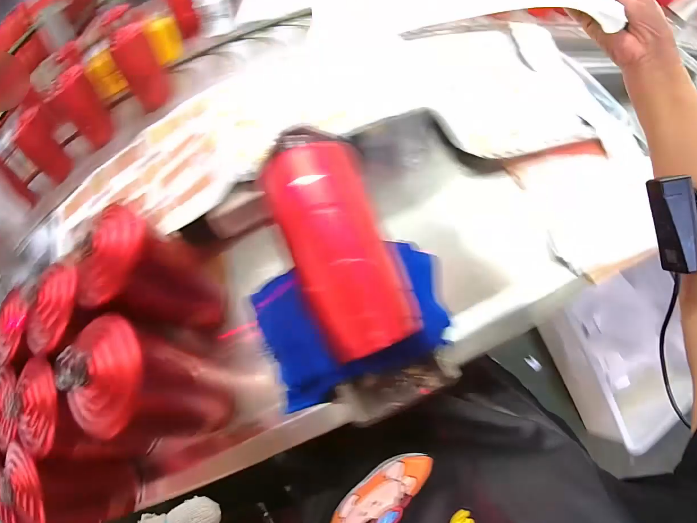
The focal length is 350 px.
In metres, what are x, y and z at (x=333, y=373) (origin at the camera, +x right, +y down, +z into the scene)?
(-0.016, 0.099, 0.304)

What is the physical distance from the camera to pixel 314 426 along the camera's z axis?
0.295 metres

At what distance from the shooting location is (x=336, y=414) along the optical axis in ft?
0.947

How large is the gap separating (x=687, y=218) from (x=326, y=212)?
0.264 meters

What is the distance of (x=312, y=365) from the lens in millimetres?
318

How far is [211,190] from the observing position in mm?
361

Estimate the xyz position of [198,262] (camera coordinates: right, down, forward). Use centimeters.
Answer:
(-17.6, -0.3, 38.2)

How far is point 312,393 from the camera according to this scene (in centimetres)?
30.7

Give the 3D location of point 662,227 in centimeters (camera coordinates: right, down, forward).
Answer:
(20.5, -3.0, 16.4)

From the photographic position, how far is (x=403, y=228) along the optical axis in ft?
2.105

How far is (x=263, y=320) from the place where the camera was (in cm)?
35.3

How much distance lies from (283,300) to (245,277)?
6.1 cm

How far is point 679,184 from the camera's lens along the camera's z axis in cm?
14.8

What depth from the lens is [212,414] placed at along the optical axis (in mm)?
296

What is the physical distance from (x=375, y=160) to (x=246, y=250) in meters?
0.182
